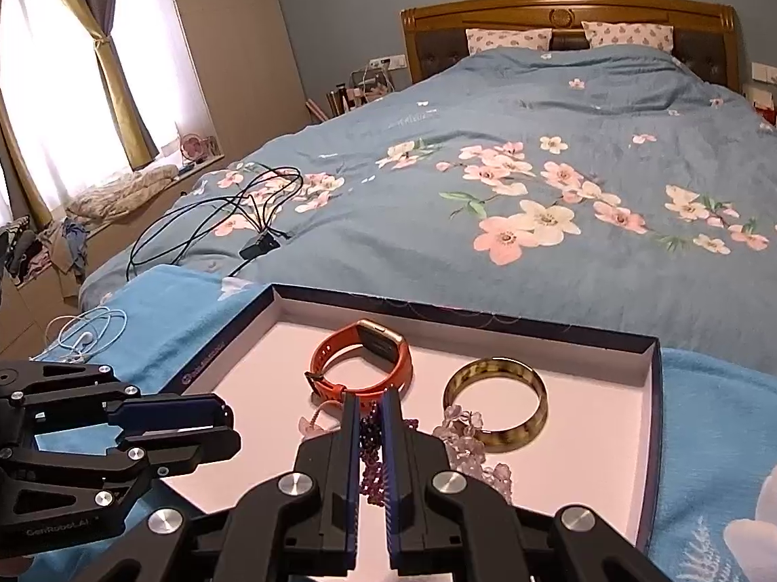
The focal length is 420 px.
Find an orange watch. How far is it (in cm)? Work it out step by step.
Pixel: (382, 341)
Edge pixels: (314, 391), (404, 339)
Size in the image = √((404 − 314)² + (391 − 339)²) = 104 px
Real size ≈ 6.7 cm
Depth = focal length × real size / size in the image = 420 × 6.7 / 104 = 27.1 cm
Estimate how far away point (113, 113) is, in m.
1.997
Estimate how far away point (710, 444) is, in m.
0.163
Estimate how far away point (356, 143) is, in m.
1.100
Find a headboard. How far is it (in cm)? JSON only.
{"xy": [430, 30], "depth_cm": 191.3}
